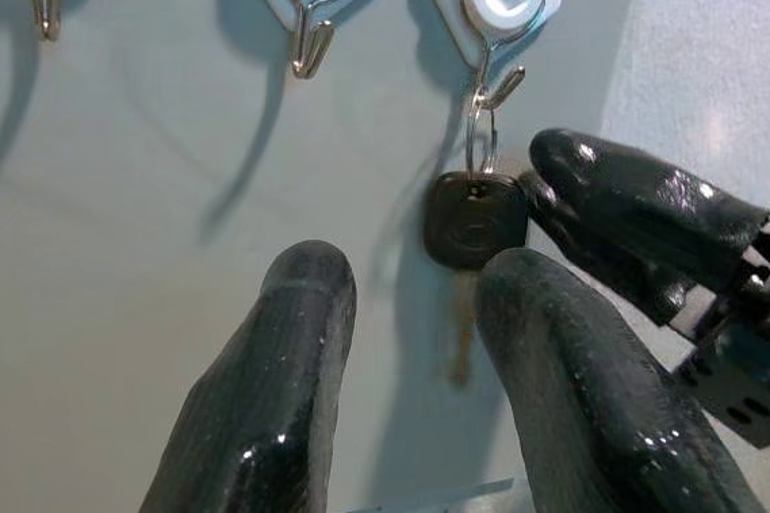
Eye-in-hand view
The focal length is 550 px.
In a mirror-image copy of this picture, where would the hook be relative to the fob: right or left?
Right.

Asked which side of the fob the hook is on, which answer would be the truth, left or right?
Left.

